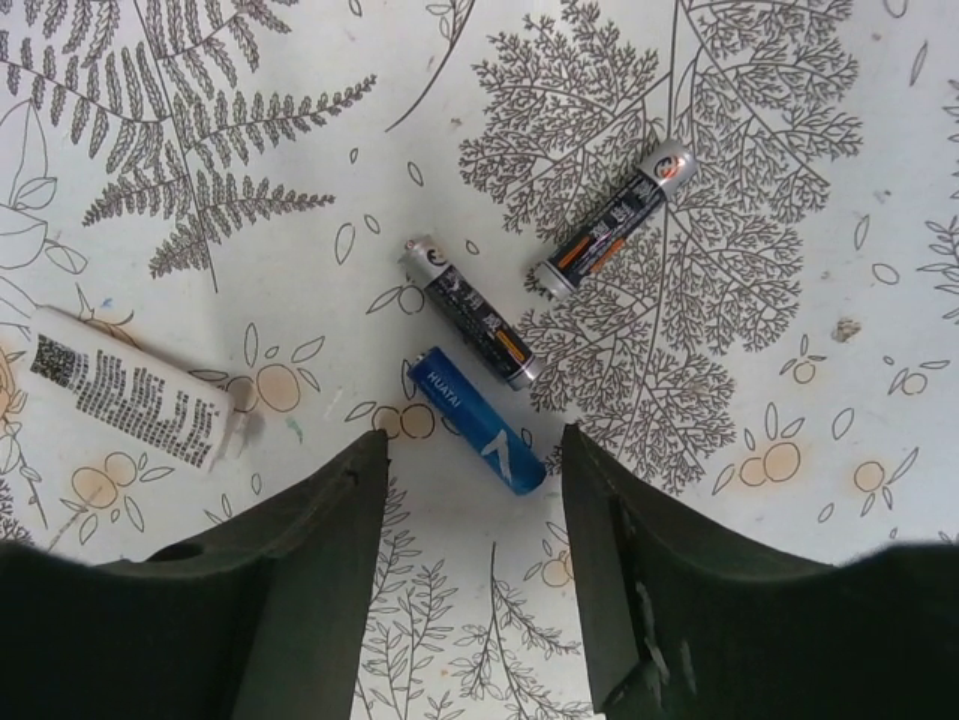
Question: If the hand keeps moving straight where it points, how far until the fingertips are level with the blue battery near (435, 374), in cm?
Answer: 0.9 centimetres

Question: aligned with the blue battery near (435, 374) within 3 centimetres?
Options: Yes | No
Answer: Yes

